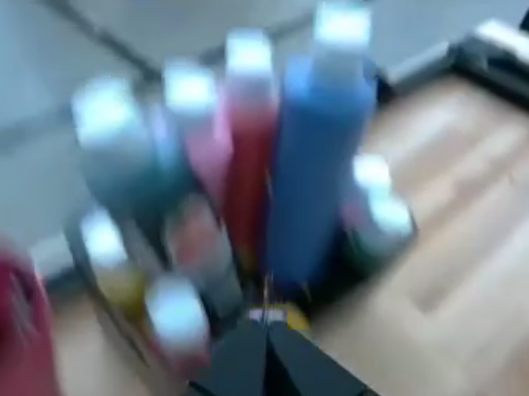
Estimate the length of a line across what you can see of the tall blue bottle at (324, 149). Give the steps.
Real size ≈ 4.1 cm
Edge pixels: (278, 143), (355, 153)
Size in the image = sqrt((355 - 278)^2 + (153 - 143)^2) = 78 px
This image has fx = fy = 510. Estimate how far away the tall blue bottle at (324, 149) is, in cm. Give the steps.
Depth = focal length * real size / size in the image = 510 * 4.1 / 78 = 26.8 cm
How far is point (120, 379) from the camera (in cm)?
33.7
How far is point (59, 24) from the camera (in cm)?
241.1
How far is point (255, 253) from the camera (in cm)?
34.7
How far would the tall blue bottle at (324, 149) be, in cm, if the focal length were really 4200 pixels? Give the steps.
Depth = focal length * real size / size in the image = 4200 * 4.1 / 78 = 220.8 cm
